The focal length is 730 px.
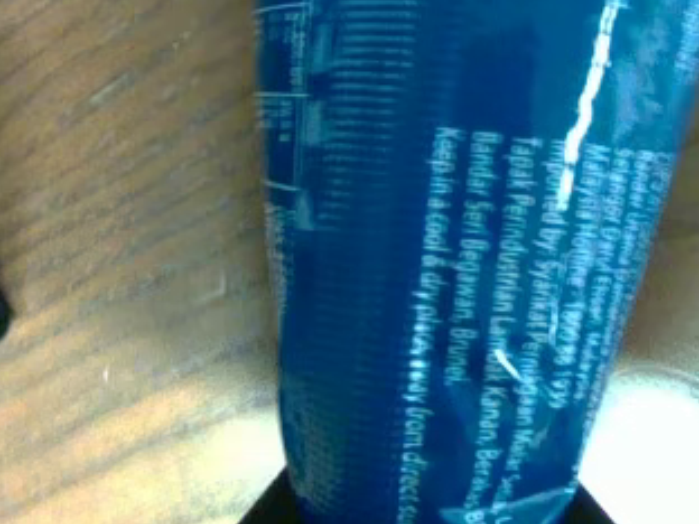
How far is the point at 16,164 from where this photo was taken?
4.67 inches

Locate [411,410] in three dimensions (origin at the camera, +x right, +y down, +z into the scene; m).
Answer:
(0.005, 0.013, 0.063)

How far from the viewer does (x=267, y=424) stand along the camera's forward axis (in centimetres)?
12.0

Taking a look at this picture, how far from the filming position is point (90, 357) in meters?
0.124

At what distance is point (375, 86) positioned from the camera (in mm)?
60

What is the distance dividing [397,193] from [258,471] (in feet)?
0.250

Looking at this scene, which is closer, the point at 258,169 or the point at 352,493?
the point at 352,493

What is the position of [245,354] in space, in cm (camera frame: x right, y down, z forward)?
(-1.6, 1.5, 11.8)

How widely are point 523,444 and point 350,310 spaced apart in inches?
0.75

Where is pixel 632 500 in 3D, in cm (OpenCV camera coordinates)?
(4.4, 3.7, 11.0)

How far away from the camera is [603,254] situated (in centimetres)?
6.1

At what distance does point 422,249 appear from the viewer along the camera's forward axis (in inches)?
2.37

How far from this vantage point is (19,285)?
0.124 meters

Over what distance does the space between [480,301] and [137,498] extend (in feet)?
0.298

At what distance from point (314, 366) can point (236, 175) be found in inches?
1.99

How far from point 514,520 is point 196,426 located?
71 mm

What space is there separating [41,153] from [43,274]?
20mm

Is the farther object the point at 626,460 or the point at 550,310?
the point at 626,460

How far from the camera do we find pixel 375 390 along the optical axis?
0.064 meters

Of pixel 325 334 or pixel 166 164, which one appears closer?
pixel 325 334

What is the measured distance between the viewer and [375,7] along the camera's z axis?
0.196 feet
